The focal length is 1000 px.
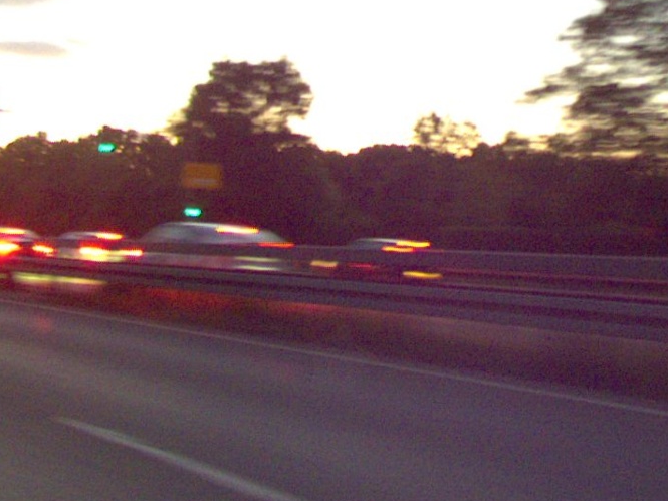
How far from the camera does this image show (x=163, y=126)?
63.4 metres

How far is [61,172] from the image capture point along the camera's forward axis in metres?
76.6

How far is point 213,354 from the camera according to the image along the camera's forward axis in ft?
37.5

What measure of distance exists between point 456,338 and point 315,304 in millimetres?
1887

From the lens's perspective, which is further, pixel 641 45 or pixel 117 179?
pixel 117 179

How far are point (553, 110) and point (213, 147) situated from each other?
812 inches

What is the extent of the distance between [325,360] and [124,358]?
220cm

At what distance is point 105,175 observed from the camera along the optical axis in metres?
65.1

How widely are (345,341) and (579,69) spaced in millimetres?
26226

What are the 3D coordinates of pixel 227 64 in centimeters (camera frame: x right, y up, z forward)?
(-575, 991, 5514)

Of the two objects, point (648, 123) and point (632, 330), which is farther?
point (648, 123)

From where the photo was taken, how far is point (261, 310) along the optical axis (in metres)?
15.3

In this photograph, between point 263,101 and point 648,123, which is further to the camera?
point 263,101

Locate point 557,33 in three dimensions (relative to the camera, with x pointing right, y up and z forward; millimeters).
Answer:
(8652, 8138, 37912)

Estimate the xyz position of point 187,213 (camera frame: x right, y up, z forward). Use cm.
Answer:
(-861, 216, 6030)

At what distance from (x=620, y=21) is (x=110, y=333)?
2570 cm

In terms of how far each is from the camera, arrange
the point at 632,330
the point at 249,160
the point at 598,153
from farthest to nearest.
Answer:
the point at 249,160 → the point at 598,153 → the point at 632,330

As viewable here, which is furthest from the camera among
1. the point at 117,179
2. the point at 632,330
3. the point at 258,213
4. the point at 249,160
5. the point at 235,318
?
the point at 117,179

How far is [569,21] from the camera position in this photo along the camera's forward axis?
37.2m

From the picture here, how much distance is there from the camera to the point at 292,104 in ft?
176

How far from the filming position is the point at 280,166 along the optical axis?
2077 inches

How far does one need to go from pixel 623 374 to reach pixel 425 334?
290 cm

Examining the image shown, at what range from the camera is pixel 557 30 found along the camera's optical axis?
37922mm
